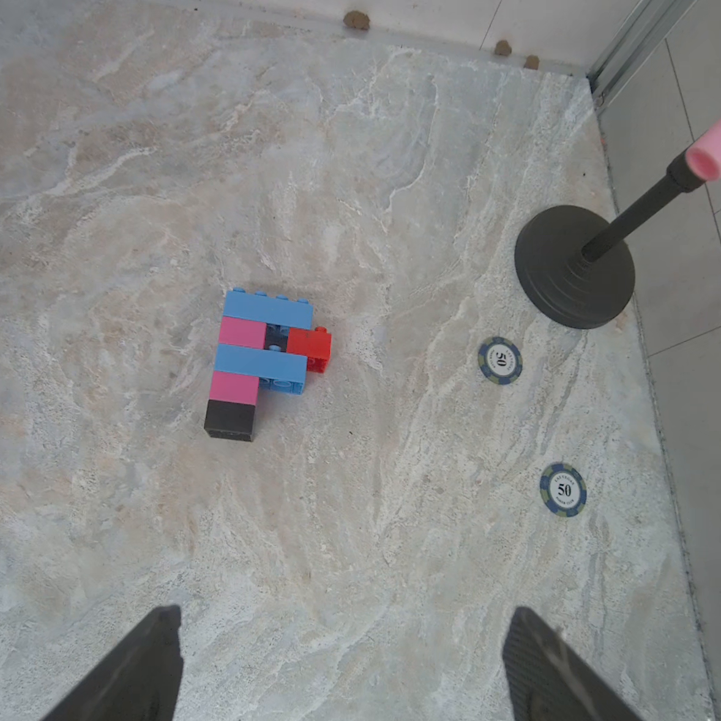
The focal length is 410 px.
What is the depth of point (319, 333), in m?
0.305
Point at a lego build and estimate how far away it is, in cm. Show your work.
Position in the image: (262, 363)
Endpoints: (214, 360), (305, 375)
Span in pixels = sqrt((305 - 214)**2 + (375 - 360)**2) = 92 px
Actual span ~ 6.4 cm
Distance = focal length * actual span / span in pixels = 410 * 6.4 / 92 = 28.5 cm
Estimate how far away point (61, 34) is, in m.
0.371
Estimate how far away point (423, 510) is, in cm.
31.6
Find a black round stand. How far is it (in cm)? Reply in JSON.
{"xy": [573, 267], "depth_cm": 37.1}
